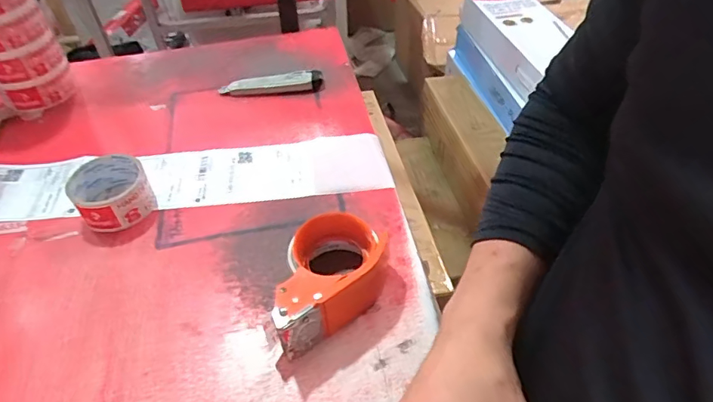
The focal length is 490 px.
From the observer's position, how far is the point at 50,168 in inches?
25.48

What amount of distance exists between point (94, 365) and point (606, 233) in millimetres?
450

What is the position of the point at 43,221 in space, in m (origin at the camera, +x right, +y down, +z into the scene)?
(-0.370, 0.025, 0.583)

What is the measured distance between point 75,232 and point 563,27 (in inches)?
39.15

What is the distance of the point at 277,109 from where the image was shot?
727mm

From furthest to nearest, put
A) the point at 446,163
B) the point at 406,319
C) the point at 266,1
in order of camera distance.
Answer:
the point at 266,1 → the point at 446,163 → the point at 406,319

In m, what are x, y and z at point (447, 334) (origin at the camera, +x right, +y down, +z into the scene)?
(0.058, 0.085, 0.312)

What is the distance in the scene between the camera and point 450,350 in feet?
0.984

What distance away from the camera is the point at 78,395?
443mm

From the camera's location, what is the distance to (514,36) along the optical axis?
1040mm

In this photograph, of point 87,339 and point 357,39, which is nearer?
point 87,339

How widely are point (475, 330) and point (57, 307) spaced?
42.8cm

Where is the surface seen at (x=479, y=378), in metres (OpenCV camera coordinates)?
(0.070, 0.100, 0.279)

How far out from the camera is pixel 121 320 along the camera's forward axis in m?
0.492

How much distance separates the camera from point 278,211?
58.6 centimetres

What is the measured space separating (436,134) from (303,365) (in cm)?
86.6

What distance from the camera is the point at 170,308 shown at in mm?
499

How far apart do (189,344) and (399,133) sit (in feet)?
4.576

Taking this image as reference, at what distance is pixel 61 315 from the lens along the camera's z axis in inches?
19.53

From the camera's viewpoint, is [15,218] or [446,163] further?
[446,163]

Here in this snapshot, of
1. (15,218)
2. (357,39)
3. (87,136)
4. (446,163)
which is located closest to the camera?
(15,218)

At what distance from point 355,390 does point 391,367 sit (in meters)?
0.039

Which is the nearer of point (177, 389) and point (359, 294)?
point (177, 389)
